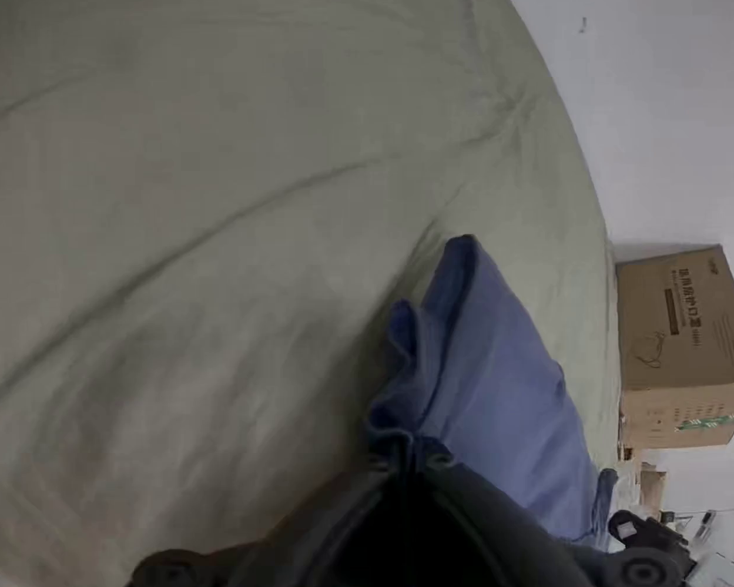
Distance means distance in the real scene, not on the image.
Q1. How far off is point x=512, y=116 from point x=619, y=174?
A1. Point x=512, y=116 lies at a distance from point x=619, y=174 of about 0.947 meters.

Q2. What is the depth value of point x=652, y=227?
A2. Relative to the camera, point x=652, y=227 sits at a depth of 0.934 meters.

Q3. Depth of point x=619, y=174 from the viewer?
A3. Point x=619, y=174 appears at a camera distance of 0.876 meters.

